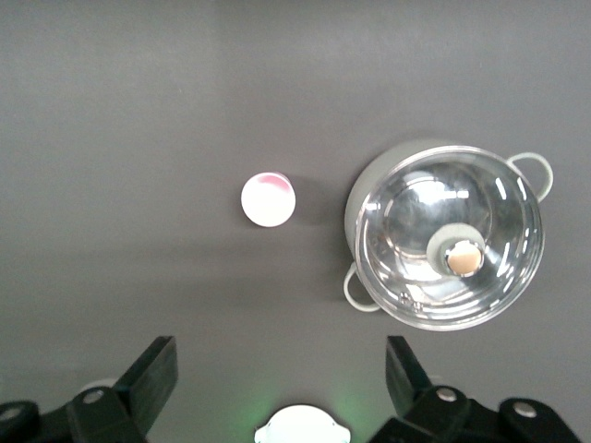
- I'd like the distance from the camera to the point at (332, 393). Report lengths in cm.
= 68.4
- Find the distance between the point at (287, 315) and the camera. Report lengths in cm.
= 64.4
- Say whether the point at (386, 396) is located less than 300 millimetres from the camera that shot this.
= no
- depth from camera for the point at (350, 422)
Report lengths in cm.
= 70.0
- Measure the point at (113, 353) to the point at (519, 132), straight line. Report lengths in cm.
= 80.6
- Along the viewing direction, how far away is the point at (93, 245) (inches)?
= 24.5
